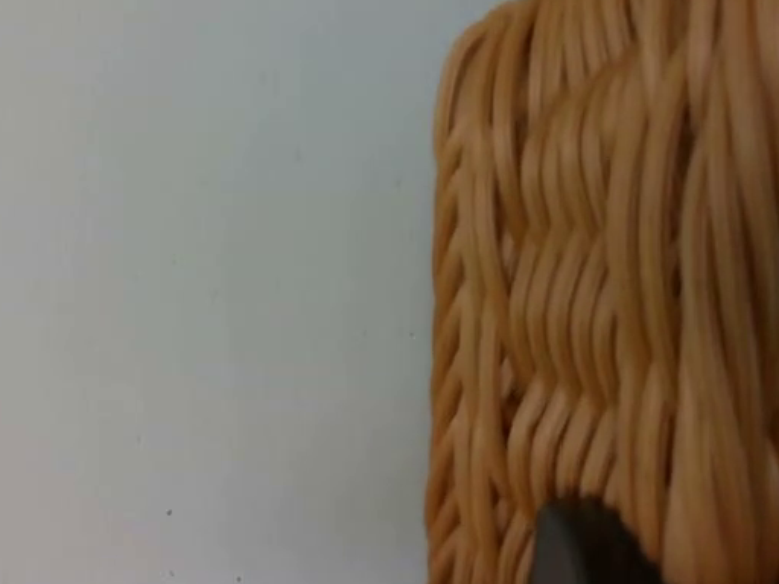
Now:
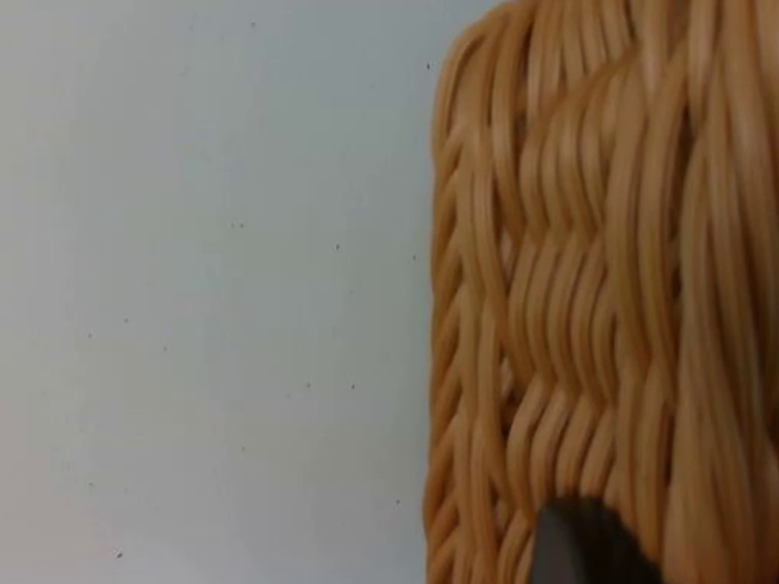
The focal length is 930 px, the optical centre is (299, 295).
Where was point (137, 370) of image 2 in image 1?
[194, 307]
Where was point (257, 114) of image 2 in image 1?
[323, 27]
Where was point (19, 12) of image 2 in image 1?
out of view
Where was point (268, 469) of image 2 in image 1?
[331, 413]
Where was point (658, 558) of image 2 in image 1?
on the gripper
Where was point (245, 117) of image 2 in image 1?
[310, 30]
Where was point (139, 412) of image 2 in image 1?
[196, 353]
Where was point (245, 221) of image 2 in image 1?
[309, 146]
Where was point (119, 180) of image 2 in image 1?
[174, 99]
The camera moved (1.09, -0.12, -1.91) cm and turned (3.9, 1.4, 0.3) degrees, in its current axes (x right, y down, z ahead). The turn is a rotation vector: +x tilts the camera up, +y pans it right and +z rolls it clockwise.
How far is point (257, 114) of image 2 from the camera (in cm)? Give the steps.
Same point in image 1: (323, 27)
Lens distortion: small
With the camera's turn undone = (323, 27) rotated by (-3.9, -1.4, -0.3) degrees = (299, 94)
Parallax in x = 299 - 257 = 42 px
Pixels from centre = 299 - 299 = 0 px
Depth = (focal length * move right - pixels from centre * move ahead) / parallax = (930 * 1.09 - 0 * (-1.91)) / 42 = (1013.7 - 0) / 42 = 1013.7 / 42 = 24.1 cm
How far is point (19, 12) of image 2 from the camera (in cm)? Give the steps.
Same point in image 1: out of view, so can't triangulate
Estimated depth ≈ 21.7 cm
